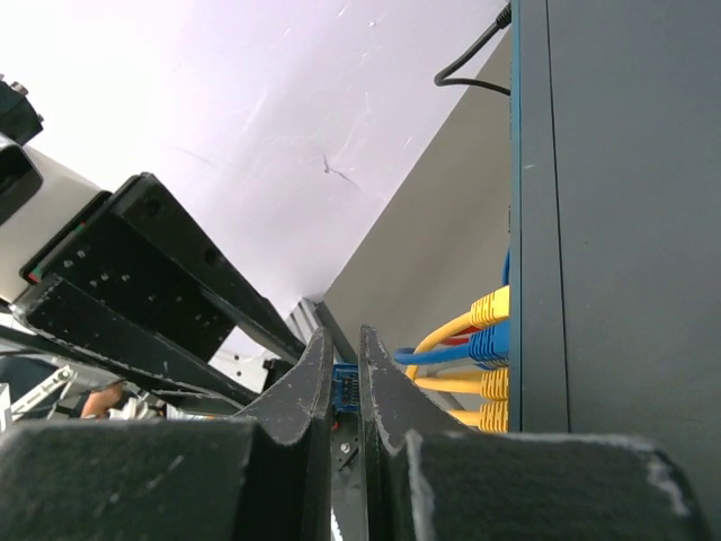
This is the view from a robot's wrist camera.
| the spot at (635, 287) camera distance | 12.2 cm |
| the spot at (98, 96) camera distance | 68.8 cm |
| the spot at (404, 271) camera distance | 72.2 cm |
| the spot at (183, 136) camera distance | 75.1 cm |
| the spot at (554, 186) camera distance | 16.1 cm |
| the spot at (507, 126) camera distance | 67.7 cm |
